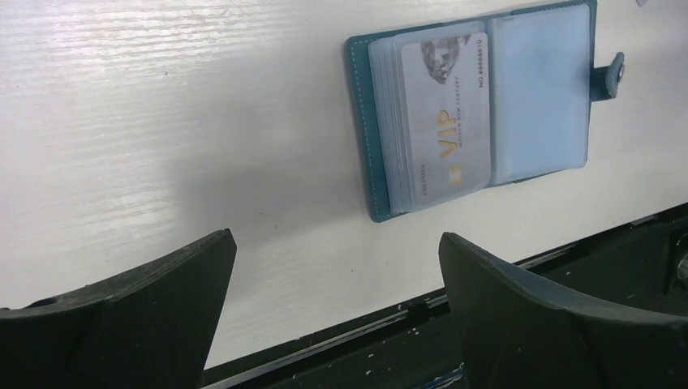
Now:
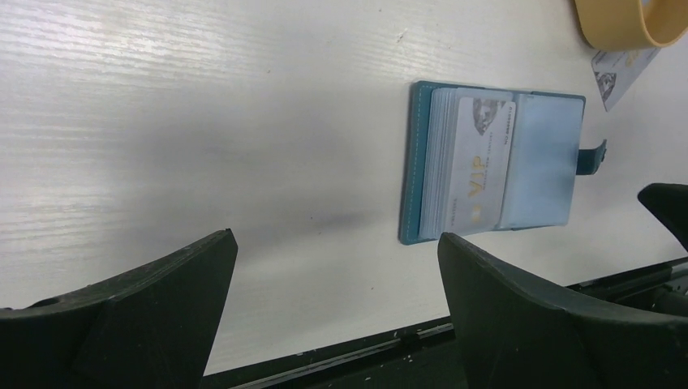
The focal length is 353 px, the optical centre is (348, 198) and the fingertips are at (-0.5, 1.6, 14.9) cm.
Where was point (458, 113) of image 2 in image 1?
[403, 66]
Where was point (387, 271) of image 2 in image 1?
[366, 252]
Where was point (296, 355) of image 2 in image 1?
[294, 340]
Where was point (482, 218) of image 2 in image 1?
[465, 179]
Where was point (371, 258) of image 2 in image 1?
[343, 242]
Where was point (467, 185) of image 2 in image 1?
[436, 146]
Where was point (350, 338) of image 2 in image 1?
[349, 318]
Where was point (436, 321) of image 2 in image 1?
[440, 291]
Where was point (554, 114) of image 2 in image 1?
[547, 33]
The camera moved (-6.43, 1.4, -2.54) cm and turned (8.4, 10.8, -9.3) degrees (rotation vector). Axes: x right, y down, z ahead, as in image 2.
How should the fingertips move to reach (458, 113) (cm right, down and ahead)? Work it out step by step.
Match in image 1: (403, 66)
Lens distortion: small
Corrected for the turn = (403, 66) rotated by (-8.4, -10.8, 9.3) degrees = (351, 128)
Shift in x = 351 - 458 = -107 px
Pixels from centre = 351 - 348 = 3 px
Depth = (focal length * move right - pixels from centre * move ahead) / shift = (353 * (-6.43) - 3 * (-2.54)) / (-107) = (-2269.79 - (-7.62)) / (-107) = -2262.17 / (-107) = 21.1 cm
Right of the camera = (x - centre x) * depth / focal length = (458 - 348) * 21.1 / 353 = 6.6 cm
Down from the camera = (y - centre y) * depth / focal length = (113 - 198) * 21.1 / 353 = -5.1 cm
Offset = (right, down, depth) - fingertips = (6.6, -5.1, 21.1) - (-0.5, 1.6, 14.9) = (7.1, -6.7, 6.2) cm
Between the fingers? no
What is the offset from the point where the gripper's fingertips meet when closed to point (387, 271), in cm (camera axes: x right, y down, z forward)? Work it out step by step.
Match in image 1: (366, 252)
Lens distortion: small
Corrected for the turn = (366, 252) rotated by (-8.4, -10.8, 9.3) degrees = (285, 304)
Shift in x = 285 - 387 = -102 px
Pixels from centre = 285 - 348 = -63 px
Depth = (focal length * move right - pixels from centre * move ahead) / shift = (353 * (-6.43) - (-63) * (-2.54)) / (-102) = (-2269.79 - 160.02) / (-102) = -2429.81 / (-102) = 23.8 cm
Right of the camera = (x - centre x) * depth / focal length = (387 - 348) * 23.8 / 353 = 2.6 cm
Down from the camera = (y - centre y) * depth / focal length = (271 - 198) * 23.8 / 353 = 4.9 cm
Offset = (right, down, depth) - fingertips = (2.6, 4.9, 23.8) - (-0.5, 1.6, 14.9) = (3.1, 3.3, 8.9) cm
Between the fingers? no
